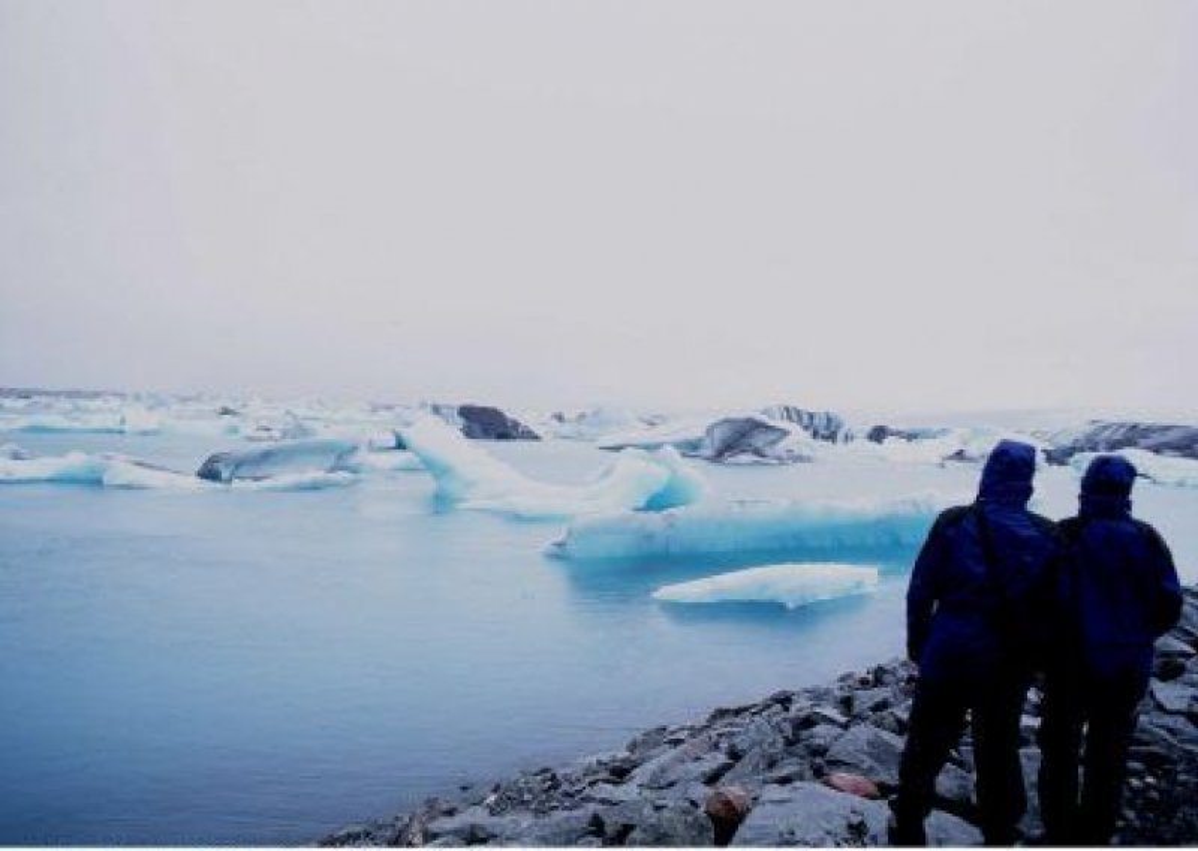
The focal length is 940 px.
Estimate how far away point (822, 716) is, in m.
3.018
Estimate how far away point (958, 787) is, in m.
2.202
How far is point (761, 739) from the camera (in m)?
2.969
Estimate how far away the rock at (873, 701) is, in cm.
335.4
